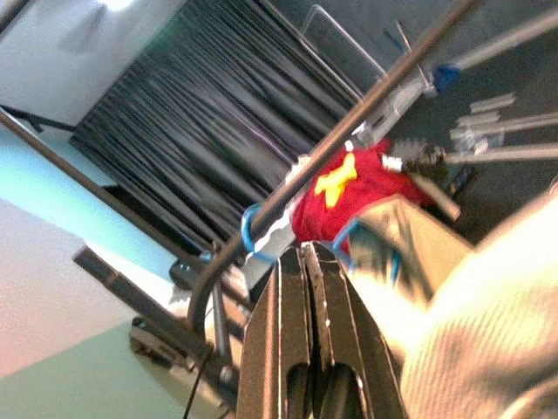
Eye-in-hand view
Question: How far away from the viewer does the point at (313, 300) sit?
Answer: Its depth is about 0.081 metres.

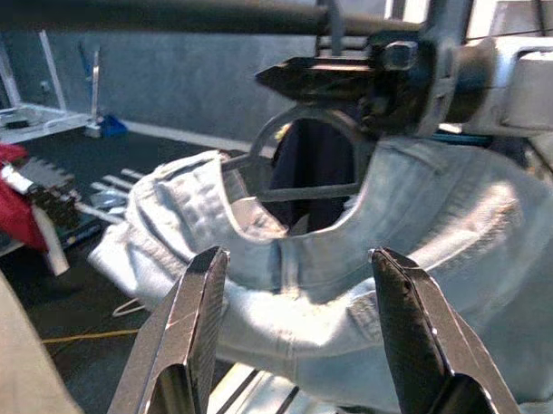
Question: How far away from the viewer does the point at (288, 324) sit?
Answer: Its depth is about 0.254 metres.

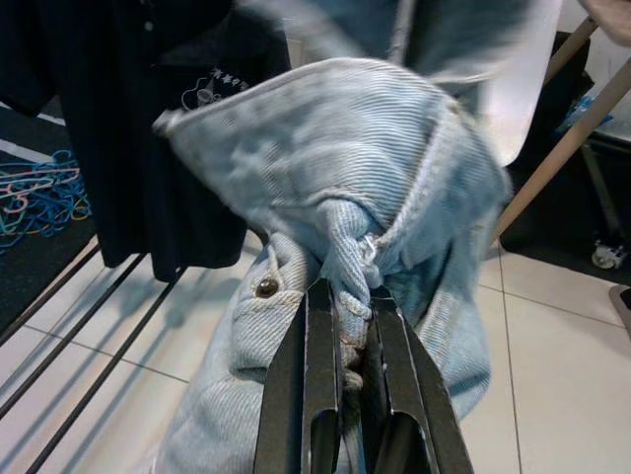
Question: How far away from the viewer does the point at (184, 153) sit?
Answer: Its depth is about 0.148 metres.

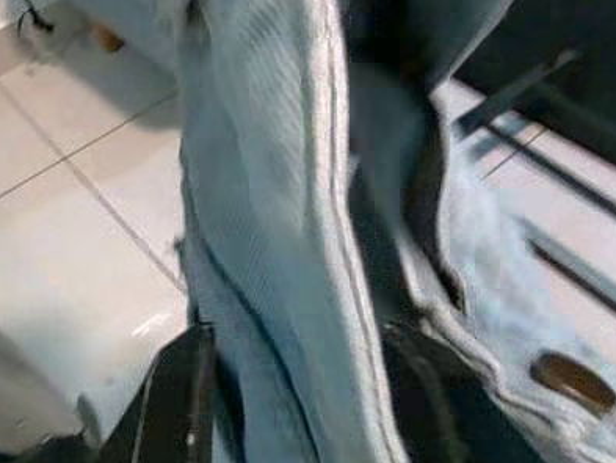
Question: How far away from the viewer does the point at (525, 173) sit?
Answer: Its depth is about 0.968 metres.

